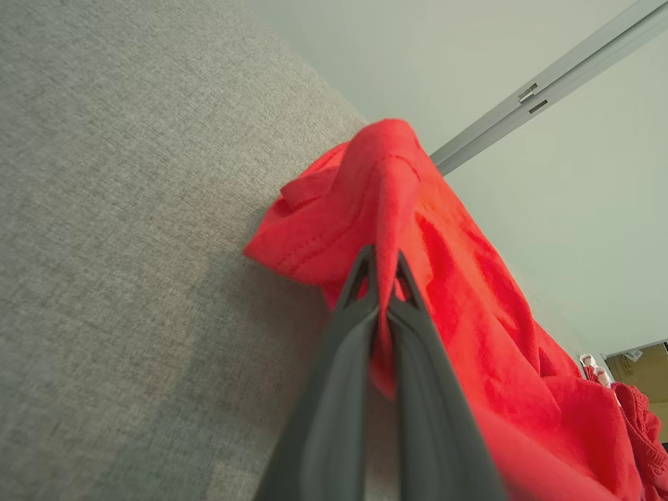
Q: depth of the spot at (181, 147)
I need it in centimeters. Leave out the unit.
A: 15.8
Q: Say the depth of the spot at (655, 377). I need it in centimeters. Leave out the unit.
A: 91.5
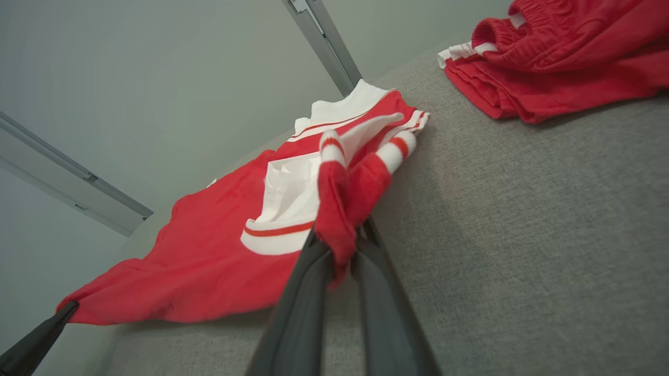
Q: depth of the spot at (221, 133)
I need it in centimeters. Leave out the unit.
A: 72.0
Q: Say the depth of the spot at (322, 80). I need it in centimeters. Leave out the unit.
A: 63.5
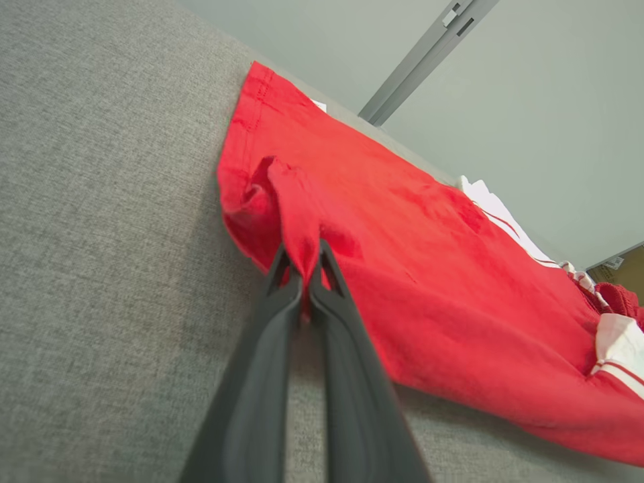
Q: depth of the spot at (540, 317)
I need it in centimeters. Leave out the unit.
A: 26.1
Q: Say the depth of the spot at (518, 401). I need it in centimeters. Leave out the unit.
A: 17.4
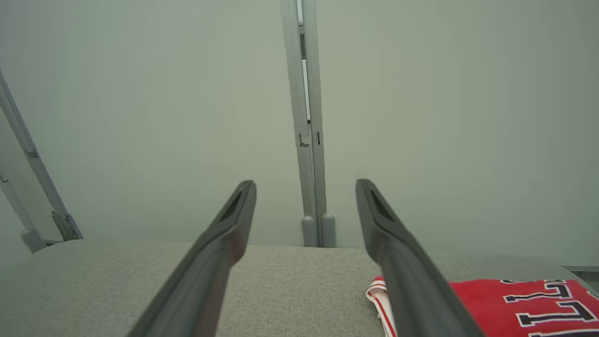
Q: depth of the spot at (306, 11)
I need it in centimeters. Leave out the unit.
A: 42.8
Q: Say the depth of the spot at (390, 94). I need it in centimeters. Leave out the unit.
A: 46.1
